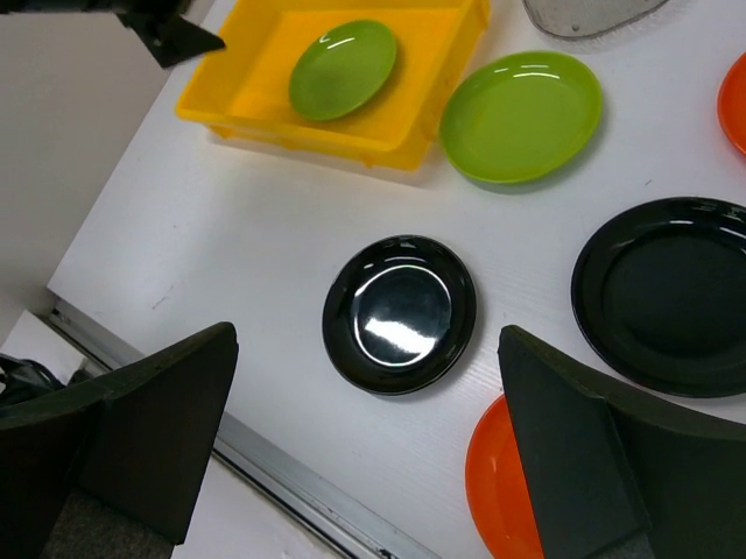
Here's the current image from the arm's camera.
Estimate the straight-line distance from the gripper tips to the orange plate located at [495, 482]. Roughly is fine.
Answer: 25 cm
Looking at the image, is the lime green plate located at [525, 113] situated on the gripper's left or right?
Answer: right
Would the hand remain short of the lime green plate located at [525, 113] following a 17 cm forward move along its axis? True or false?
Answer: true
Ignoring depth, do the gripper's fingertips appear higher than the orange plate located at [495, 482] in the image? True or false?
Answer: true
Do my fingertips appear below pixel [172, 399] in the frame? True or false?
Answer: false
